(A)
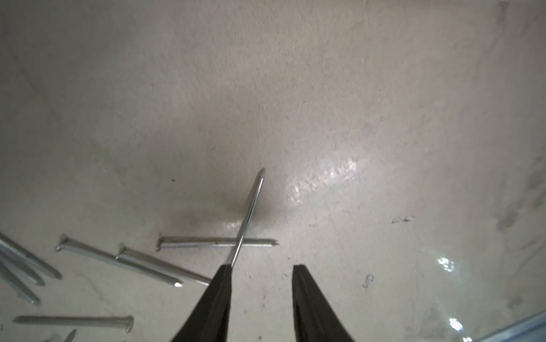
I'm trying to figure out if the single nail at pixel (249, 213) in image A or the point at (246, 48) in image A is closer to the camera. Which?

the point at (246, 48) in image A

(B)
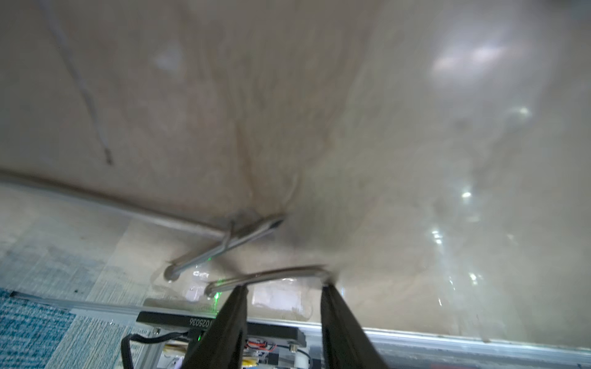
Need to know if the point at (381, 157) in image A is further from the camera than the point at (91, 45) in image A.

yes

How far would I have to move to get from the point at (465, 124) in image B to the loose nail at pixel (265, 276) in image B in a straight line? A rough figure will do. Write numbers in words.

eight centimetres

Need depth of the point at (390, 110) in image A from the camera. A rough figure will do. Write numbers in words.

eleven centimetres

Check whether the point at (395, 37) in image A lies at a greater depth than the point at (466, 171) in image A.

no

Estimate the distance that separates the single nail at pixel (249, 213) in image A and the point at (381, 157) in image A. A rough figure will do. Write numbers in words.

nine centimetres

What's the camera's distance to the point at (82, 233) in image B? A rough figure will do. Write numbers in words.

seven centimetres

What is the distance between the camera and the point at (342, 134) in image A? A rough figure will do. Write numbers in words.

eleven centimetres

